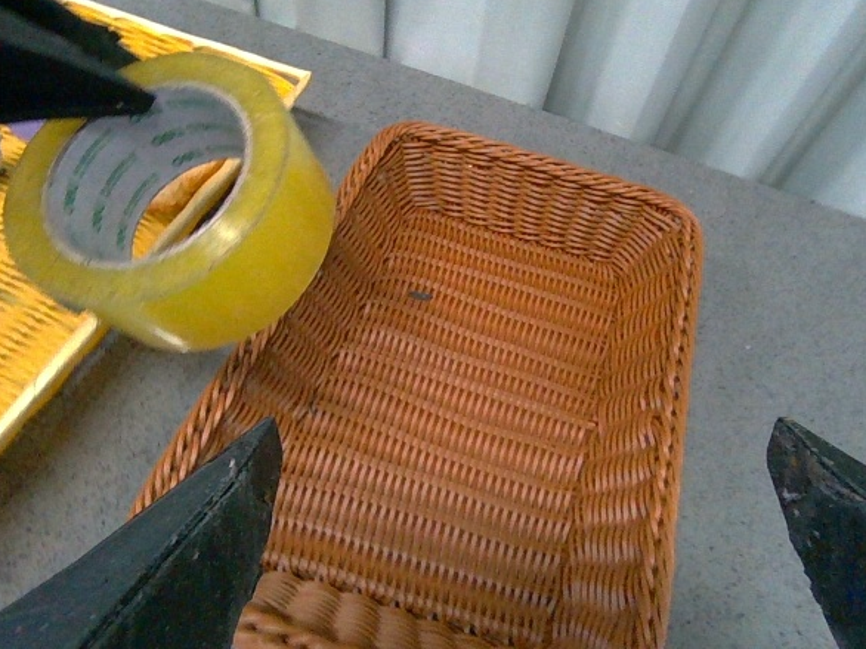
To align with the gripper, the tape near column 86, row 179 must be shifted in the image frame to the right.
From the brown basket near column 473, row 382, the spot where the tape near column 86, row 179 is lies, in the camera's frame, 156 millimeters to the left, 100 millimeters up and 144 millimeters back.
